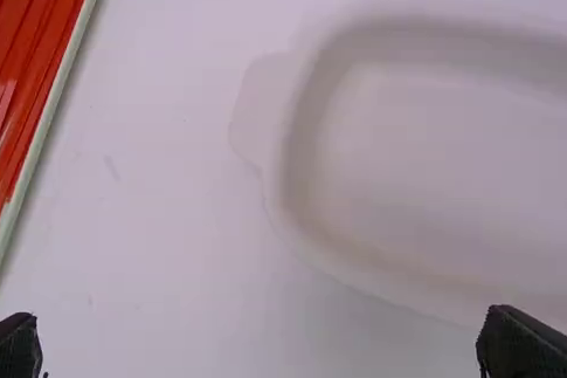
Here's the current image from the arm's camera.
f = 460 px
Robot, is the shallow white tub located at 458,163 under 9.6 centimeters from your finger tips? no
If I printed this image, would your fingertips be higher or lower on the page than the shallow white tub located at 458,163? lower
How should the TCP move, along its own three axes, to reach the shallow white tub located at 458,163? right: 10.5 centimeters, down: 3.2 centimeters and forward: 15.2 centimeters
